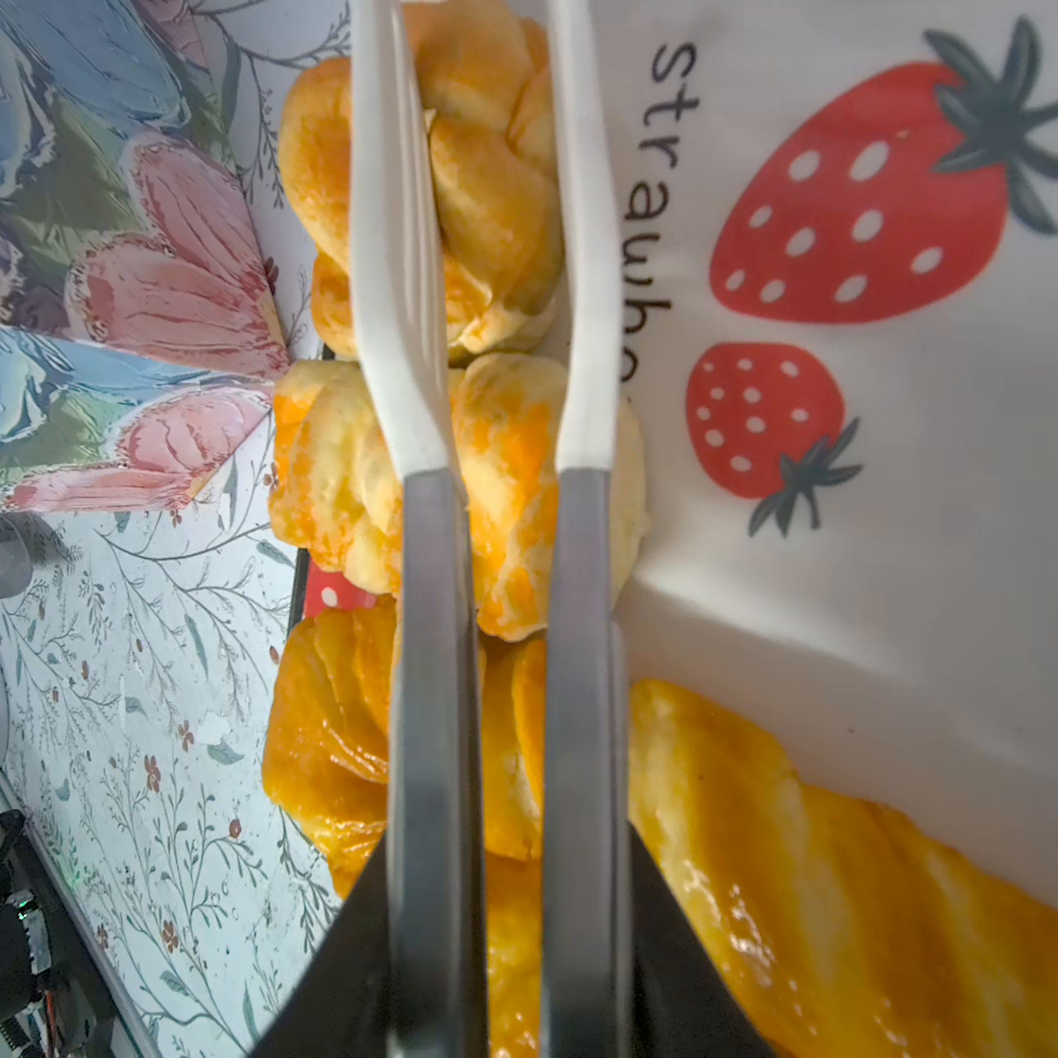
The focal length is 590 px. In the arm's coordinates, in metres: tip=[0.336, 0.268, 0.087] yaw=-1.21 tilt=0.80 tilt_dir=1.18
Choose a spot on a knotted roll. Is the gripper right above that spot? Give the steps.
Knotted roll: pixel (497, 210)
Spot straight below the gripper: (666, 740)
Error right in the image ≈ -0.017 m
Error up in the image ≈ 0.112 m
Image right, in the arm's axes = (cos(yaw), sin(yaw)) = (cos(-1.21), sin(-1.21)) = (0.353, -0.936)
Image up, in the arm's axes = (-sin(yaw), cos(yaw)) = (0.936, 0.353)
Move = error right × image right + error up × image up = -0.017 × (0.353, -0.936) + 0.112 × (0.936, 0.353) = (0.099, 0.055) m
New position = tip + move = (0.336, 0.268) + (0.099, 0.055) = (0.435, 0.323) m
Length of the move = √(0.099² + 0.055²) = 0.113 m
Lined up (within 0.02 m)? 0.113 ≥ 0.02, so no
